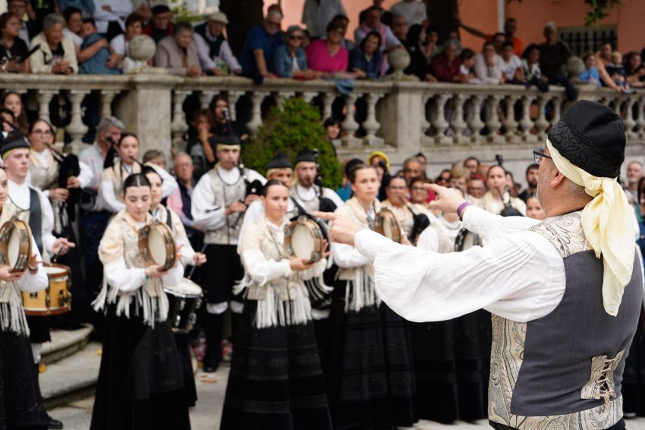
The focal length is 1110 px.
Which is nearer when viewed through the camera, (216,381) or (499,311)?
(499,311)

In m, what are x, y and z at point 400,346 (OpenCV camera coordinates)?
(0.58, 0.98, 8.27)

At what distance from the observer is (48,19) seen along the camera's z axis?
1020cm

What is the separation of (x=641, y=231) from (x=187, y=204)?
12.8 ft

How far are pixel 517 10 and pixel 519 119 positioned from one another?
369 inches

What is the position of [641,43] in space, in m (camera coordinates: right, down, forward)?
(6.69, -3.59, 23.22)

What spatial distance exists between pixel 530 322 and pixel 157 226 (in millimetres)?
3854

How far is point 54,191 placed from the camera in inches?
350

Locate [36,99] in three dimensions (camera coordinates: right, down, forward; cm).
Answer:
(-264, -107, 1021)

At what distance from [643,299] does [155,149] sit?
4834mm

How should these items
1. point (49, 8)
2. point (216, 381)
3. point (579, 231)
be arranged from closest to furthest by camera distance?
point (579, 231), point (216, 381), point (49, 8)

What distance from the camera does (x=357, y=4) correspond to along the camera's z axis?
26094 mm

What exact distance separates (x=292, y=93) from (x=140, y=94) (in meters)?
1.86

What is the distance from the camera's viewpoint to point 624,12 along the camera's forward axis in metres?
23.3

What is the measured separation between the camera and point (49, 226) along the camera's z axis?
769 centimetres

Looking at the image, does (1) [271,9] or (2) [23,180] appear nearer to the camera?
(2) [23,180]

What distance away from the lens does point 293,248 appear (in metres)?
7.50

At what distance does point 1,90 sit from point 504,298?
722cm

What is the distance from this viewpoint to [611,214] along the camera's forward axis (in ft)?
11.6

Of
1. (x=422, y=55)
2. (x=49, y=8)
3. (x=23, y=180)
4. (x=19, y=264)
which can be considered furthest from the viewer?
(x=422, y=55)

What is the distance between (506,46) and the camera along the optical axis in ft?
49.8

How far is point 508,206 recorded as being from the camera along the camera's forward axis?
360 inches

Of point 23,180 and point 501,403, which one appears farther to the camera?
point 23,180
